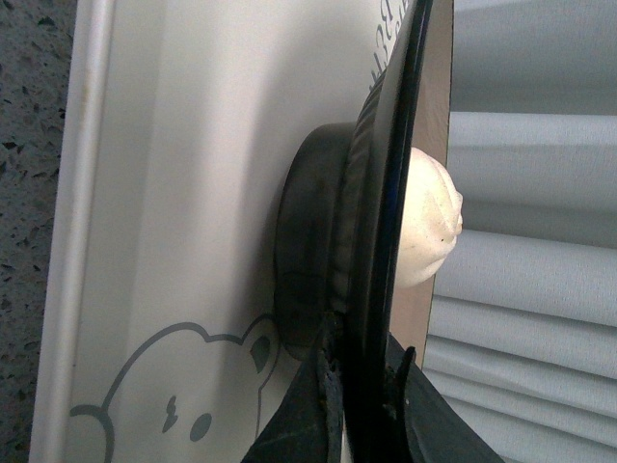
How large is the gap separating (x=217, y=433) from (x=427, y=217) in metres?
0.107

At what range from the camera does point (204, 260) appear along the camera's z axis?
4.69 inches

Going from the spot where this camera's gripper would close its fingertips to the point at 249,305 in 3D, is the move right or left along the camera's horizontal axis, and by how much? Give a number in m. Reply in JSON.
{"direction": "left", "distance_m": 0.030}

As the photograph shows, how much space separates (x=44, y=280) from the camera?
0.081 meters

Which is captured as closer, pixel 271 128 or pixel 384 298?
pixel 384 298

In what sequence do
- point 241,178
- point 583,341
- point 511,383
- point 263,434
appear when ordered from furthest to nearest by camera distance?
point 511,383 > point 583,341 > point 241,178 > point 263,434

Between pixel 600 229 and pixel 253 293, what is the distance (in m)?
0.308

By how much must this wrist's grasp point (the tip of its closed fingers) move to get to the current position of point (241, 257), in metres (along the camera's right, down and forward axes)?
(-0.032, -0.015, 0.035)

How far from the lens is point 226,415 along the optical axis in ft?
0.464

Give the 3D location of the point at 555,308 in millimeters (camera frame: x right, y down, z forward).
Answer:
(190, 55, 292)

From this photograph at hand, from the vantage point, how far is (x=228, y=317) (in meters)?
0.134

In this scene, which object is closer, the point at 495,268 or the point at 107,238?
the point at 107,238

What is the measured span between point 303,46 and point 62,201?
0.371ft

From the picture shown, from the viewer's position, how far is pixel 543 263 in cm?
30.1

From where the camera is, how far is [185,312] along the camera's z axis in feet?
0.375

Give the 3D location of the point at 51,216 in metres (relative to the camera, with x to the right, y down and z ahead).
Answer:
(-0.055, -0.004, 0.081)

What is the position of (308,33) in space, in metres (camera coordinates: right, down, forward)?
(0.000, -0.082, 0.155)

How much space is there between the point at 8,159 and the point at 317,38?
0.420 feet

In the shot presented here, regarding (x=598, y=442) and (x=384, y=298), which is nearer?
(x=384, y=298)

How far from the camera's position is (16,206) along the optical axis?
0.247 feet

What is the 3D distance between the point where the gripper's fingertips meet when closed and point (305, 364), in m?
0.026

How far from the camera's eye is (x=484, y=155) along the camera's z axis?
1.041ft

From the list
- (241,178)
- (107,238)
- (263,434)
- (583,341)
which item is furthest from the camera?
(583,341)

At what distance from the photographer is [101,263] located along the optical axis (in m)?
0.087

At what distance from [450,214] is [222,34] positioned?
0.312ft

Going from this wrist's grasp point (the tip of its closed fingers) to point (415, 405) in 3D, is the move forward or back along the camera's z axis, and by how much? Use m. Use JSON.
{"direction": "back", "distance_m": 0.035}

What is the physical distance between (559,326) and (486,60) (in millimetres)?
231
